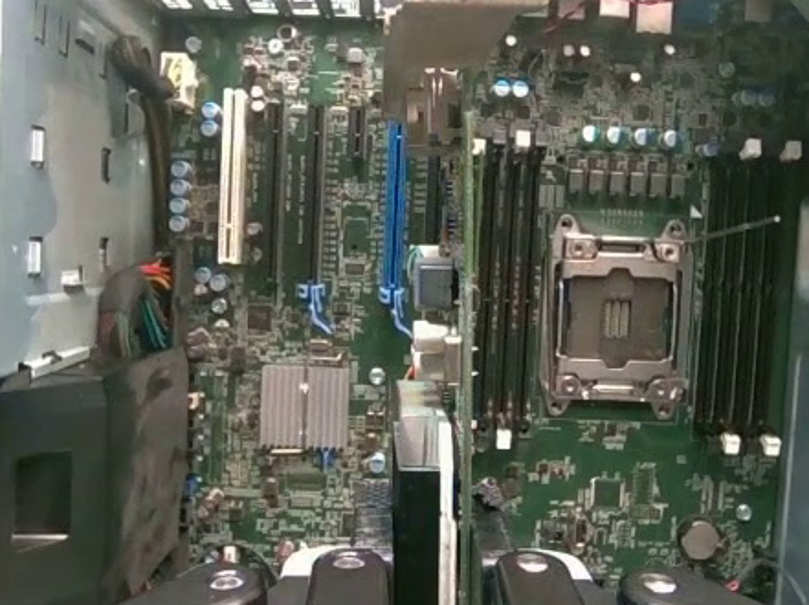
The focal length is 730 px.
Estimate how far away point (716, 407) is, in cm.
37.0
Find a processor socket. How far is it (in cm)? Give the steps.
Position in the image: (617, 308)
Edge pixels: (612, 399), (620, 236)
Span in the image = √((620 - 612)² + (399 - 236)²) = 163 px
Actual span ≈ 8.3 cm
Depth = focal length × actual span / span in the image = 730 × 8.3 / 163 = 37.2 cm
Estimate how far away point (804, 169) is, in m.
0.360
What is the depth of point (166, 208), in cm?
36.4
